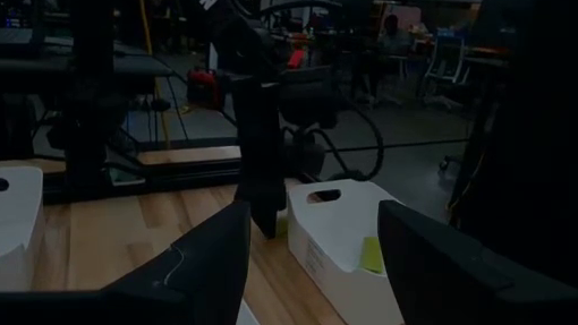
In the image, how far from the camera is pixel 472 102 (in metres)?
4.873

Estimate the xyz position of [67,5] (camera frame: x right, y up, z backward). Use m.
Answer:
(-0.286, 0.203, -0.460)

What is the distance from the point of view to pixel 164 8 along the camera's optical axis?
5331 millimetres

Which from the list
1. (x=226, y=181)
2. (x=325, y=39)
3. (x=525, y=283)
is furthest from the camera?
(x=325, y=39)

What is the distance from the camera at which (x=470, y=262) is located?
69mm

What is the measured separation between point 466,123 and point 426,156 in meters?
1.797

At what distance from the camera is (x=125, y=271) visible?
1.379ft

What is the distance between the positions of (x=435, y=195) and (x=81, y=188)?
2690mm

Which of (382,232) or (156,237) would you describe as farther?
(156,237)

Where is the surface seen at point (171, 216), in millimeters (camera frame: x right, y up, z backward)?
(-172, -80, -537)

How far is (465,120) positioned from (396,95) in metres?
0.994

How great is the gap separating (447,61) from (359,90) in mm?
1269

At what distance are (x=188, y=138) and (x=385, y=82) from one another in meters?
3.291

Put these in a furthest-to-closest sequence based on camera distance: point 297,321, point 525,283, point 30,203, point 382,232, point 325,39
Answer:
point 325,39 > point 30,203 > point 297,321 > point 382,232 > point 525,283

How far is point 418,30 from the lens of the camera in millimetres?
5103

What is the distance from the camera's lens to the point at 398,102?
5.315 metres

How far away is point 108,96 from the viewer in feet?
1.691

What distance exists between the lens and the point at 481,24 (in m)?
2.849

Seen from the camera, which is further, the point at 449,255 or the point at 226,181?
the point at 226,181

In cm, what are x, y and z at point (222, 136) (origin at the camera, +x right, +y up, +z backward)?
(-60.5, 23.8, -334.2)

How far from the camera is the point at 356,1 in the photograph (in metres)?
4.766

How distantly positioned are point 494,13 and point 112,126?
9.918 ft

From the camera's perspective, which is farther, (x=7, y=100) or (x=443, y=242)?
(x=7, y=100)
